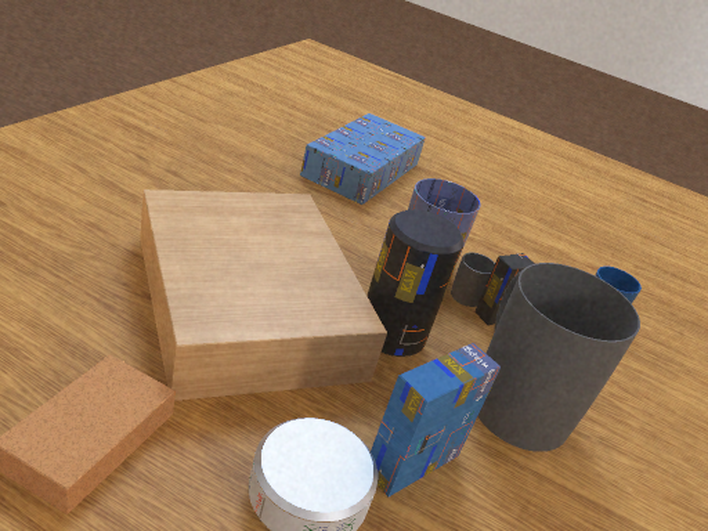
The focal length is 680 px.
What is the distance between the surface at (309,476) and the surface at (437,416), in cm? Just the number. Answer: 9.4
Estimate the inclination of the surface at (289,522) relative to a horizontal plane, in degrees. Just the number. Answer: 89
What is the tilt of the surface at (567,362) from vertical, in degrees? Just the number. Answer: 1
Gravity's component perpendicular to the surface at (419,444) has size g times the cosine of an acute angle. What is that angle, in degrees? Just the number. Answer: 90
